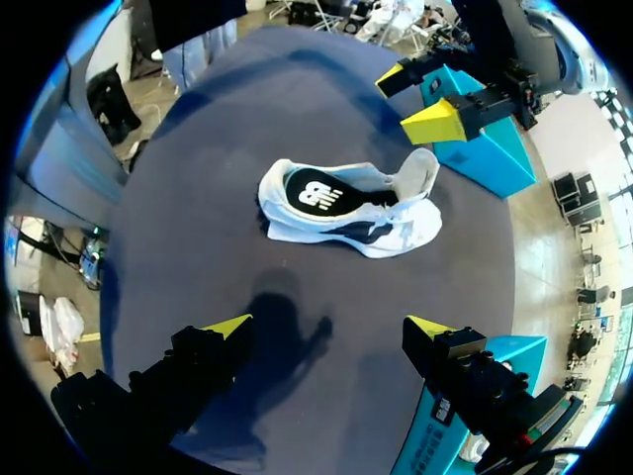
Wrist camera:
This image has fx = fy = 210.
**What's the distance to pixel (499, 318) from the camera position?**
Roughly 37.5 centimeters from the viewpoint.

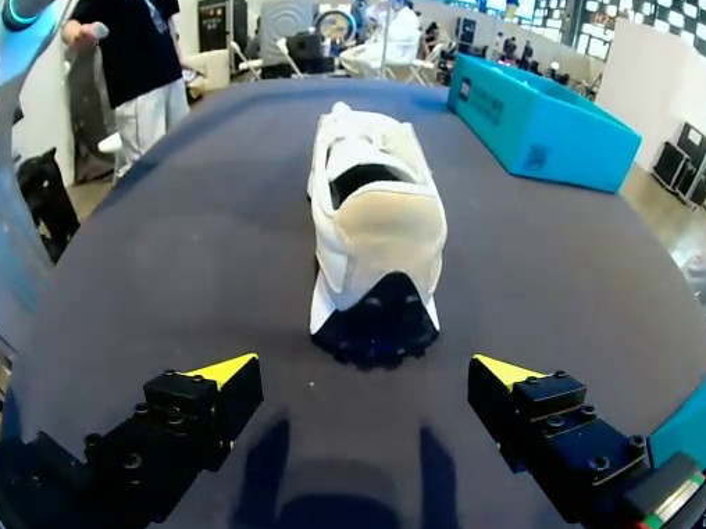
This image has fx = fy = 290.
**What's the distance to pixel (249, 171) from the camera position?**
Roughly 36.3 centimeters from the viewpoint.

